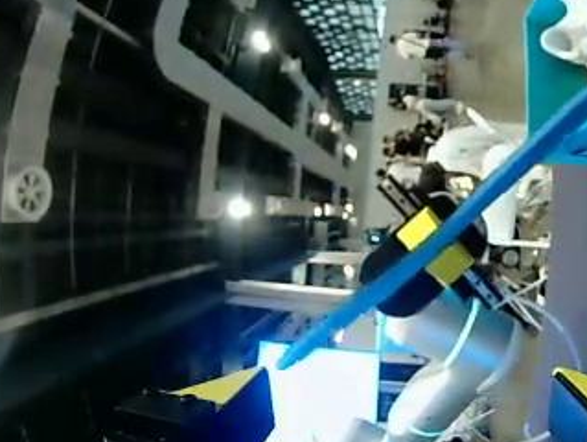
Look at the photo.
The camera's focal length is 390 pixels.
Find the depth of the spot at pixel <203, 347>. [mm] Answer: 6466 millimetres.
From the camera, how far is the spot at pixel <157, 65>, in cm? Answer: 511.5 centimetres.
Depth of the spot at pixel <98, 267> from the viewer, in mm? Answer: 4785 millimetres.
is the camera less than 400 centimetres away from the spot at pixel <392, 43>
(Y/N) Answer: N.
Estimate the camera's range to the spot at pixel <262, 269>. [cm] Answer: 762.0 centimetres.
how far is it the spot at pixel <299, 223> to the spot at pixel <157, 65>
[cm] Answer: 411.3 centimetres.
